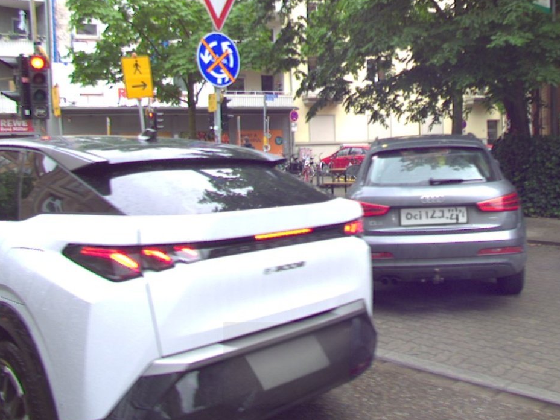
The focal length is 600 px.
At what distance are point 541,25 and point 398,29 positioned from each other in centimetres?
211

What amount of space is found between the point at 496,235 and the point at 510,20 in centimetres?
391

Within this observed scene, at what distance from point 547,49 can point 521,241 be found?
5216 millimetres

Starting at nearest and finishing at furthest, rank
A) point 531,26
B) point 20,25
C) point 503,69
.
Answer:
point 531,26
point 503,69
point 20,25

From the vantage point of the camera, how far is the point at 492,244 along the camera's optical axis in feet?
16.4

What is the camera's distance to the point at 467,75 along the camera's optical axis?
960 centimetres

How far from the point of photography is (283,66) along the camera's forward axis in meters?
11.7

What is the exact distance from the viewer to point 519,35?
25.0 feet

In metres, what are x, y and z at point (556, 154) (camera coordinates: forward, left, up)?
(9.46, -4.58, 0.87)

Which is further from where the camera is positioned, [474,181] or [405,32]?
[405,32]

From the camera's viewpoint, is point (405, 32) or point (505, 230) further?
point (405, 32)

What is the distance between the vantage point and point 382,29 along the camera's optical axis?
333 inches

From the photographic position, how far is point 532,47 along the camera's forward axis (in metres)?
8.68

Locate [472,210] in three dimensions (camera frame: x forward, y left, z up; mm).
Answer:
(5031, -1658, -9)

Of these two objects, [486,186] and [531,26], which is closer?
[486,186]

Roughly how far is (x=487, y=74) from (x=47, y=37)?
2731 centimetres

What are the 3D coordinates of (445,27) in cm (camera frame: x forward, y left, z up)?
(882, -254, 271)

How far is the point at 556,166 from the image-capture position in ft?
30.9

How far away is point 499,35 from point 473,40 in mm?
380

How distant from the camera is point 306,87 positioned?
1385cm

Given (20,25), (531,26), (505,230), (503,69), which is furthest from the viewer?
(20,25)

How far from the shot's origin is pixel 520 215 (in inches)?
199

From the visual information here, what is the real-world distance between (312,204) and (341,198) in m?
0.21
